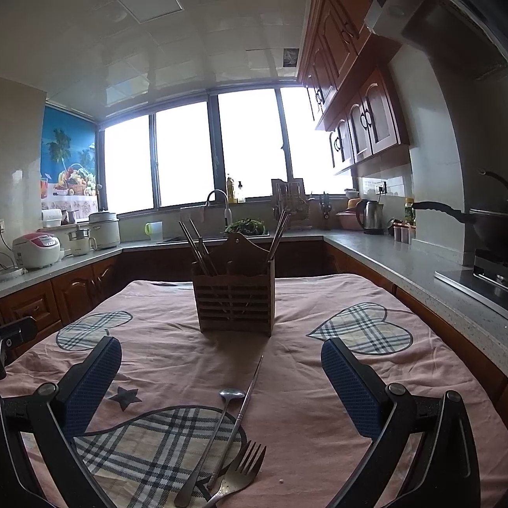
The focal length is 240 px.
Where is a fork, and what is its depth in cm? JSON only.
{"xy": [241, 471], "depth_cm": 16.2}
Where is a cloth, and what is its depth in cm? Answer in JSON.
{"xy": [296, 413], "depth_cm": 22.6}
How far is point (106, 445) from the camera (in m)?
0.189
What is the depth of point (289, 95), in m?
1.870
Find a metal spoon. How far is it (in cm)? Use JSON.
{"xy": [228, 394], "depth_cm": 27.6}
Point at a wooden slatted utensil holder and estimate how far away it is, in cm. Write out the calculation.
Location: (237, 300)
Edge pixels: (233, 233), (233, 330)
Apparent size = 330 − 233 = 97 px
Actual size ≈ 18.8 cm
Depth = focal length × actual size ÷ apparent size = 240 × 18.8 ÷ 97 = 46.5 cm
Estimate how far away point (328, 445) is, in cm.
17.3
